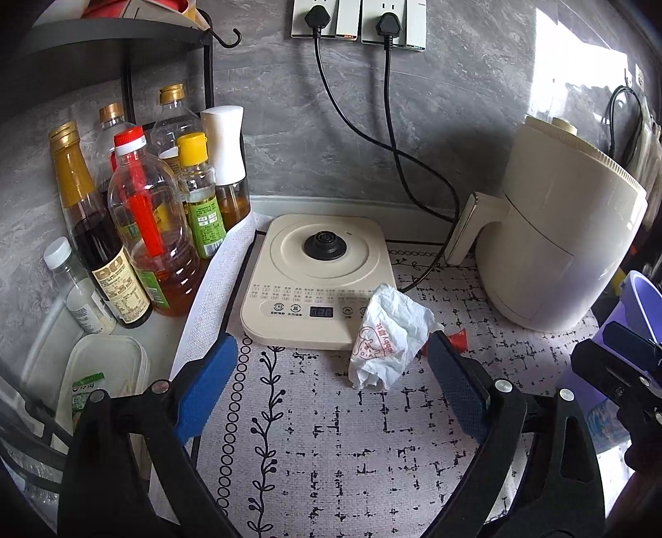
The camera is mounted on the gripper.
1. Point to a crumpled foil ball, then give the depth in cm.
This image doesn't seem to have a crumpled foil ball in it.
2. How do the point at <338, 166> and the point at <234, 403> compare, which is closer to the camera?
the point at <234, 403>
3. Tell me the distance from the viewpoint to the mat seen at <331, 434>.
18.8 cm
